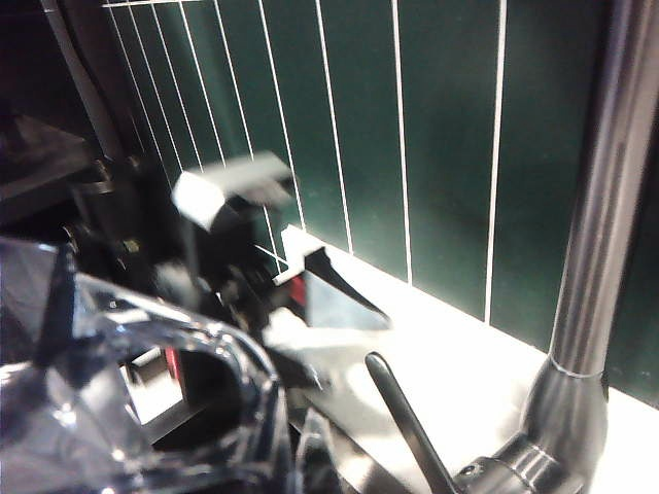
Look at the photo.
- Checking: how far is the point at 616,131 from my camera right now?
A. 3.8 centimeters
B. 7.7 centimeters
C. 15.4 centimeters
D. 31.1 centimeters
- C
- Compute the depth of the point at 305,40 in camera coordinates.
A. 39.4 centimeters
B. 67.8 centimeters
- A
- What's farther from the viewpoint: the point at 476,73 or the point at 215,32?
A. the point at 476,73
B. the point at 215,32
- B
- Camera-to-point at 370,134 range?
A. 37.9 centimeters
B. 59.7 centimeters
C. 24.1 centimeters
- A
